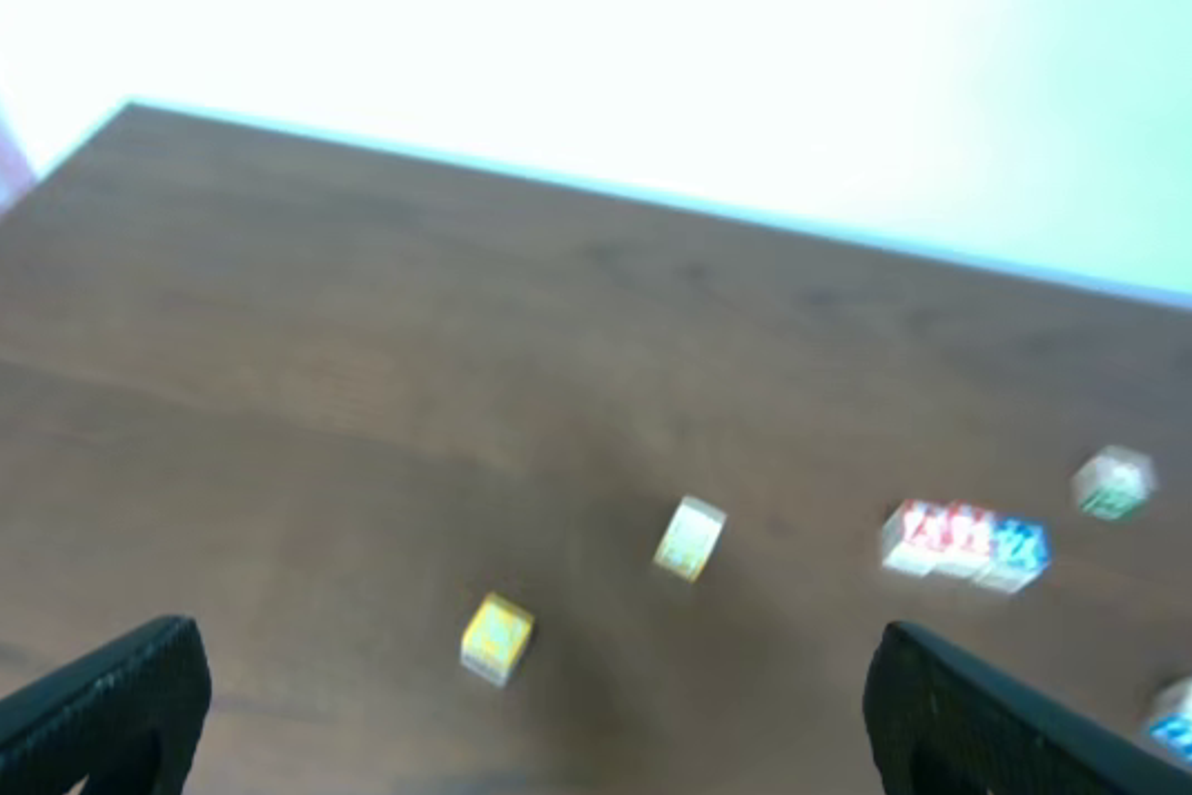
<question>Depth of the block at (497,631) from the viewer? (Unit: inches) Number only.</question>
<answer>15.9</answer>
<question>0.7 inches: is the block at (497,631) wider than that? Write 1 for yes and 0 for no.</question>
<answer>1</answer>
